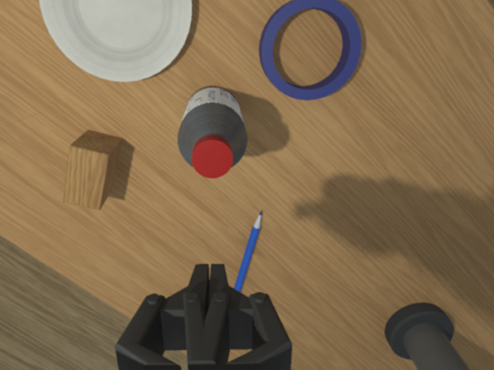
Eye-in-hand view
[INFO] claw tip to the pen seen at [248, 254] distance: 30.0 cm.
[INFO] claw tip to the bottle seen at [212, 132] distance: 13.6 cm.
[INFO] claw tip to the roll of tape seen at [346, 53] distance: 29.1 cm.
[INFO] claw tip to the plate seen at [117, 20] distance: 29.4 cm.
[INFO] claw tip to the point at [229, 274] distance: 32.8 cm.
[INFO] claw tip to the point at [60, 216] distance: 33.7 cm.
